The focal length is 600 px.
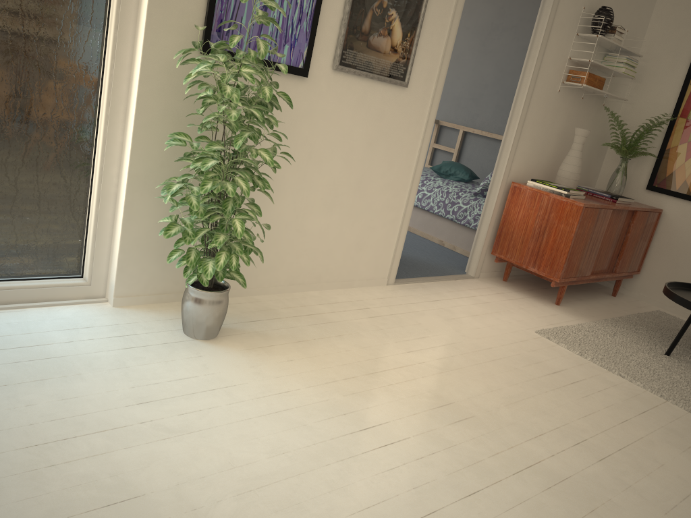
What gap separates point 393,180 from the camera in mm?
3424

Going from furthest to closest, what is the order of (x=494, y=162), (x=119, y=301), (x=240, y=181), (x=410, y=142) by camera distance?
(x=494, y=162), (x=410, y=142), (x=119, y=301), (x=240, y=181)

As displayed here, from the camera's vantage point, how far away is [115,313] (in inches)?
99.2

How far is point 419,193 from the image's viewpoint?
5.24 m

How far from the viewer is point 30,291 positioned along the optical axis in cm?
241

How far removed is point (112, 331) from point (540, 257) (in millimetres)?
2750

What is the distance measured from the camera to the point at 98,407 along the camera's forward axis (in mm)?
1863

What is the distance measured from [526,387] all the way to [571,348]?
0.73 metres

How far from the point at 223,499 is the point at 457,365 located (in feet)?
4.73

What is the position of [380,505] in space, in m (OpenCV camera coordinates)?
(0.10, 0.72, 1.71)

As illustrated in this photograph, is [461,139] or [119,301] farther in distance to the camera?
[461,139]

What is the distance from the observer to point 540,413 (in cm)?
248

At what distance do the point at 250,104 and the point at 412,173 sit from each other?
4.65 feet

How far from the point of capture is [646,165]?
469cm

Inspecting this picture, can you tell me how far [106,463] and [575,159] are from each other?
363 cm

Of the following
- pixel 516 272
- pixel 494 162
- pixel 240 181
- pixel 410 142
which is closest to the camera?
pixel 240 181

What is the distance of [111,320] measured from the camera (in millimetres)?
2451

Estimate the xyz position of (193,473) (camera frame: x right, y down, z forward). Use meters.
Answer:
(-0.42, 0.61, 1.67)

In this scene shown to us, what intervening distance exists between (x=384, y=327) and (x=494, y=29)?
12.7 feet

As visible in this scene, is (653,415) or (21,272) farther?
(653,415)

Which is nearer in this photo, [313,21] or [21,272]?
[21,272]

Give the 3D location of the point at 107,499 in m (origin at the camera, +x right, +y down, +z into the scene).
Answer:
(-0.60, 0.62, 1.51)

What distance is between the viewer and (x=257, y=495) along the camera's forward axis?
1637mm
